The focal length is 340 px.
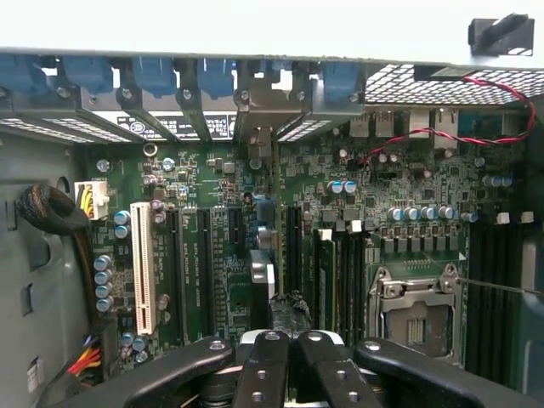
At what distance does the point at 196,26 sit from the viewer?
0.08 meters

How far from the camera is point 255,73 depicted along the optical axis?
0.389ft

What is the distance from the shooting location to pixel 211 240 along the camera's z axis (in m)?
0.23

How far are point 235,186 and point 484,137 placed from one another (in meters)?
0.19

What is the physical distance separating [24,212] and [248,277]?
137 mm

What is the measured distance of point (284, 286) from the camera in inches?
9.31

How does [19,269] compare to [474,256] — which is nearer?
[19,269]

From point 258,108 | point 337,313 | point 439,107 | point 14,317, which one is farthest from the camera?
point 337,313

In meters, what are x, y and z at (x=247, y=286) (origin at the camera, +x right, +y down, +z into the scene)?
(-0.017, 0.055, 0.237)

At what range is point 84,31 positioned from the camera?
7.5 cm

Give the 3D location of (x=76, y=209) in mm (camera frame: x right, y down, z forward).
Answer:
(-108, 1, 184)

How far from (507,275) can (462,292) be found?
0.129 ft

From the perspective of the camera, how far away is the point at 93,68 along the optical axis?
0.10 meters

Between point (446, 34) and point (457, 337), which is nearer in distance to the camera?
point (446, 34)

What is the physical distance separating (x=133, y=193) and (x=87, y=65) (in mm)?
131

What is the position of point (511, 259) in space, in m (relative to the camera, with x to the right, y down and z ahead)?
(0.189, 0.041, 0.261)

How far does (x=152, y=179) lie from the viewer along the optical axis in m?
0.22

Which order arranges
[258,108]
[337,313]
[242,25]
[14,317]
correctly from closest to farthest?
[242,25]
[258,108]
[14,317]
[337,313]

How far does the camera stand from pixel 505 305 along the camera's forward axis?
26.3 cm

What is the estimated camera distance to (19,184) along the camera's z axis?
15.8 cm

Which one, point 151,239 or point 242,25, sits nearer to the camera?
point 242,25

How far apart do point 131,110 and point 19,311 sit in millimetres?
115

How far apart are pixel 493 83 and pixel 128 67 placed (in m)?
0.14
